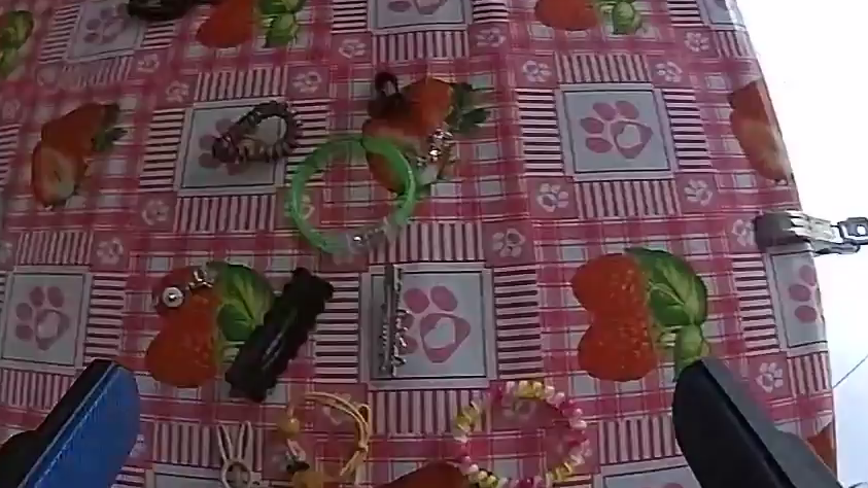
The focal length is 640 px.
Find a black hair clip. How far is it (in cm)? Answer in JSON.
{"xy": [268, 349], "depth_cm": 35.2}
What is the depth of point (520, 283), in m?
0.361
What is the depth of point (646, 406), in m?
0.325
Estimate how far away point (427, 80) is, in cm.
42.6
